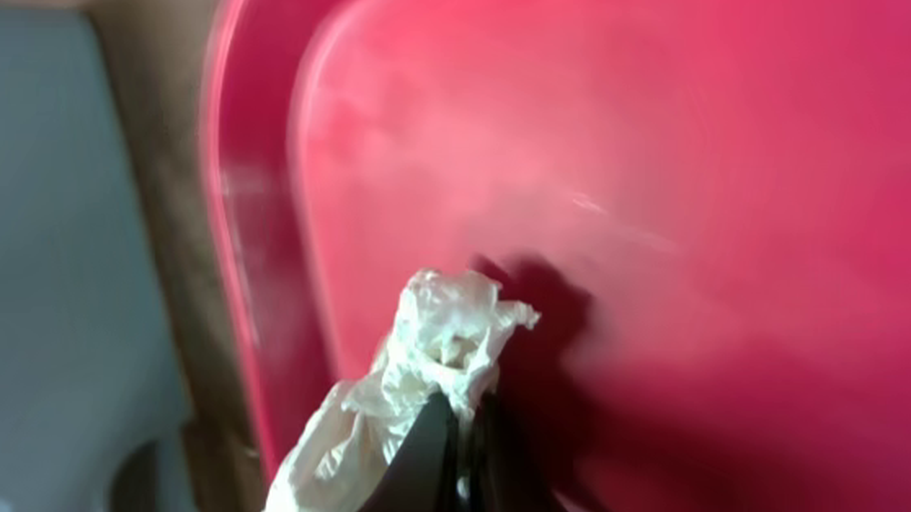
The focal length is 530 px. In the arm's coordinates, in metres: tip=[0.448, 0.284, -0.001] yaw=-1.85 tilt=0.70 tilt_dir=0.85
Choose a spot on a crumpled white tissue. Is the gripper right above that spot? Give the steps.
Crumpled white tissue: pixel (433, 361)
Going straight down, the gripper lands at: (486, 401)
Offset right in the picture ≈ 0.004 m
Offset up in the picture ≈ 0.016 m
Picture right, in the arm's axes = (cos(yaw), sin(yaw)) = (cos(-1.85), sin(-1.85)) = (-0.276, -0.961)
Picture up, in the arm's axes = (-sin(yaw), cos(yaw)) = (0.961, -0.276)
Move = offset right × picture right + offset up × picture up = 0.004 × (-0.276, -0.961) + 0.016 × (0.961, -0.276) = (0.014, -0.008) m
Goal = tip + move = (0.448, 0.284) + (0.014, -0.008) = (0.462, 0.276) m
Length of the move = √(0.014² + (-0.008)²) = 0.016 m
Lined up (within 0.02 m)? 0.016 < 0.02, so yes
